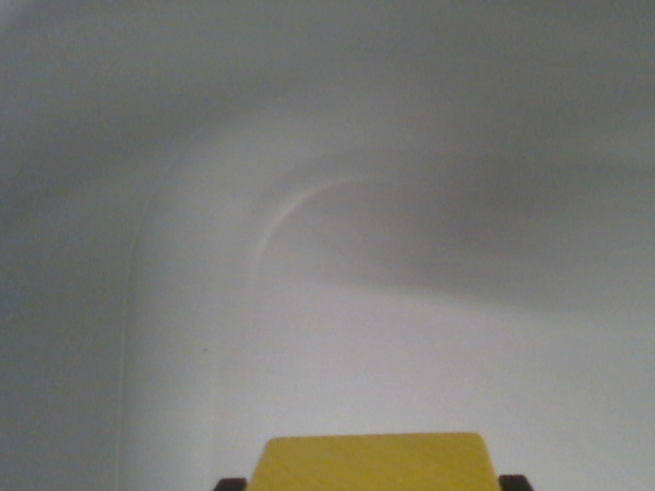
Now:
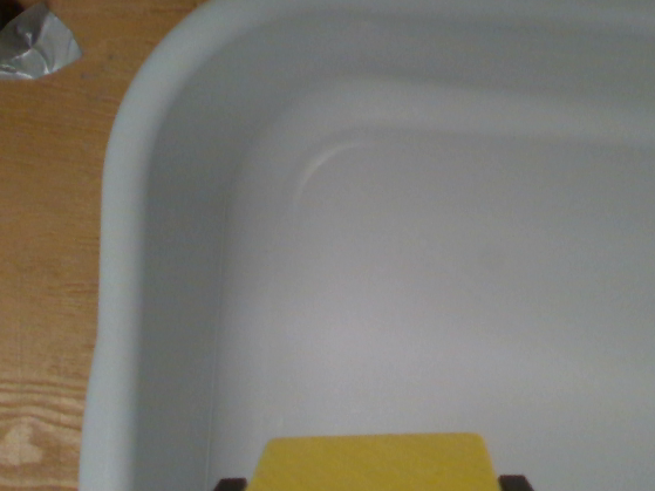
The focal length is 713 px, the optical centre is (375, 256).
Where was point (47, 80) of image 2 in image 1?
out of view
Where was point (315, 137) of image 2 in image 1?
[282, 167]
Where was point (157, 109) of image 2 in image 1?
out of view
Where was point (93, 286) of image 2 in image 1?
out of view
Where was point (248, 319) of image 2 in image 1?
[175, 458]
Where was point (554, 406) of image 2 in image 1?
out of view
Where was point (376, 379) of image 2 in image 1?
out of view
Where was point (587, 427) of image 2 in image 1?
out of view
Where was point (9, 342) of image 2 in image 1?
out of view
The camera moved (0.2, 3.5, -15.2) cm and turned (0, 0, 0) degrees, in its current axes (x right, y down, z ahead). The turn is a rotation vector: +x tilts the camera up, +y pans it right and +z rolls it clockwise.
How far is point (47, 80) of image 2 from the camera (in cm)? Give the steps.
Match in image 1: out of view, so can't triangulate
Estimated depth ≈ 39.4 cm
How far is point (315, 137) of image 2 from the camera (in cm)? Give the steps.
Match in image 1: (282, 167)
Lens distortion: small
Without the rotation = (282, 167) rotated by (0, 0, 0) degrees = (282, 167)
Shift in x = 282 - 315 = -33 px
Pixels from centre = 282 - 375 = -93 px
Depth = (focal length * move right - pixels from centre * move ahead) / shift = (713 * 0.2 - (-93) * (-15.2)) / (-33) = (142.6 - 1413.6) / (-33) = -1271 / (-33) = 38.5 cm
